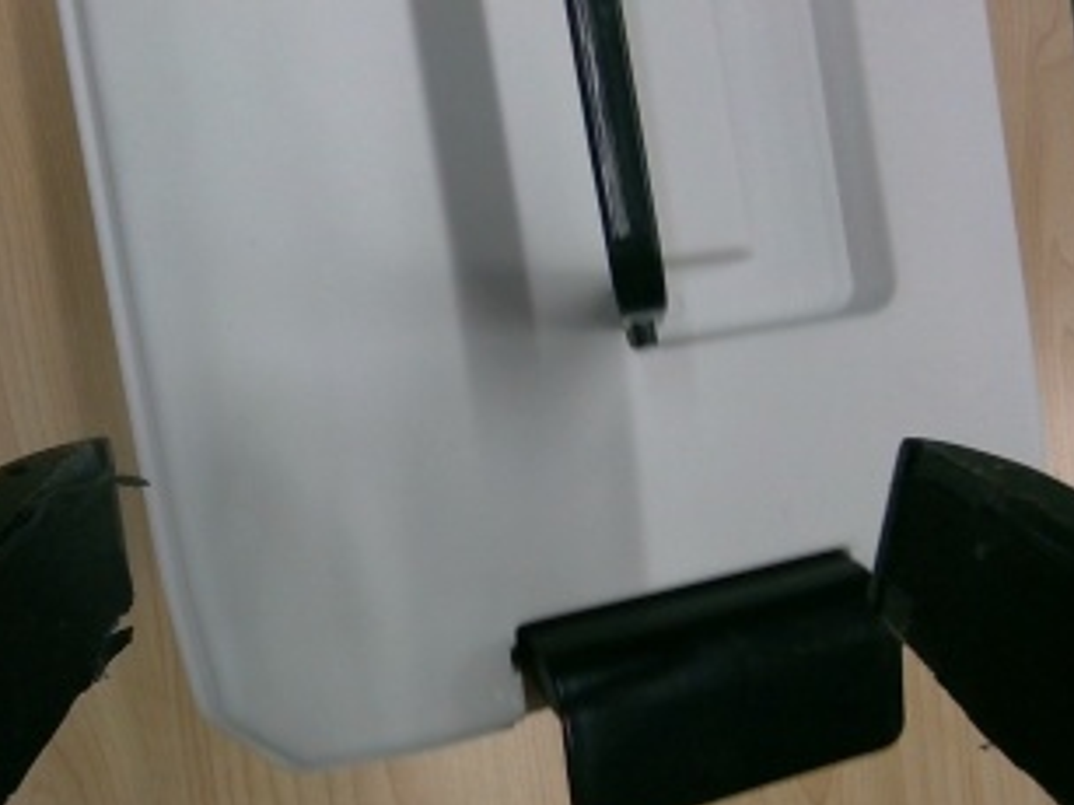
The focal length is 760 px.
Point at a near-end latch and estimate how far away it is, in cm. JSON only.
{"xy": [711, 698], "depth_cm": 13.0}
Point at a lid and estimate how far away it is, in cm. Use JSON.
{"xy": [344, 351], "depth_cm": 12.7}
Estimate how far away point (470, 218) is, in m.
0.131
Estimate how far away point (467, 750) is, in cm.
27.8
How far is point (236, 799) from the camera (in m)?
0.260
